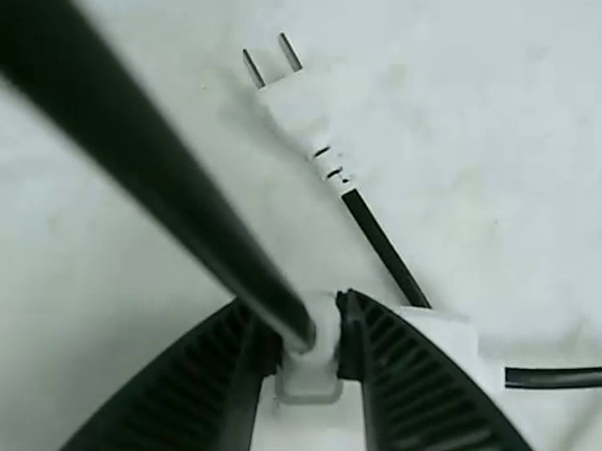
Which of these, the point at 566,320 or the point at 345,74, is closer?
the point at 566,320

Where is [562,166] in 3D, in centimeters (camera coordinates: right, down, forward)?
(8.1, -1.8, 17.8)

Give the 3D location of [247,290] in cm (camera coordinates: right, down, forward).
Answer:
(-0.7, 0.8, 7.7)

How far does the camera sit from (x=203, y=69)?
18.6 centimetres

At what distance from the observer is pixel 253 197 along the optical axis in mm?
173

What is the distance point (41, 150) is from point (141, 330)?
0.062 metres

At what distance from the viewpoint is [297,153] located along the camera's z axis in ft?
0.582

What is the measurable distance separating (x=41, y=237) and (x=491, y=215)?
129 mm

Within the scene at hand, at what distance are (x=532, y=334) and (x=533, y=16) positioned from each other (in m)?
0.107

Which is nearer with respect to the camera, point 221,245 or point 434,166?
point 221,245

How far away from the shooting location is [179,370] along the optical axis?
104 millimetres

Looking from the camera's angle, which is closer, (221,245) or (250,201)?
(221,245)

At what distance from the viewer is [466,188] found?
17.5cm

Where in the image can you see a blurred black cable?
(77, 101)

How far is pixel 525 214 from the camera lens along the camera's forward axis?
6.79 inches

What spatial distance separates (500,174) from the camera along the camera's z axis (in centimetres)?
17.7

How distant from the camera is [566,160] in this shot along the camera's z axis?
17.8cm

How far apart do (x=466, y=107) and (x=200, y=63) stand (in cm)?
8.5
